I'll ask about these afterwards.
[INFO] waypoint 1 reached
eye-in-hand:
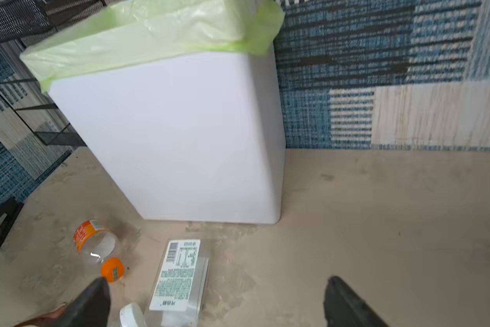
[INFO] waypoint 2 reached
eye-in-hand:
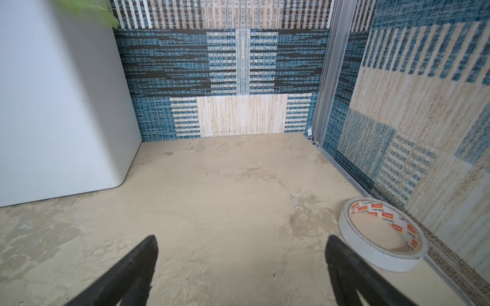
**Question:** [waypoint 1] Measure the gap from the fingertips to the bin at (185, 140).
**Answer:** 25 cm

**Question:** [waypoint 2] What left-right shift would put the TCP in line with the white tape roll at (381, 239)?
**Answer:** Right 19 cm

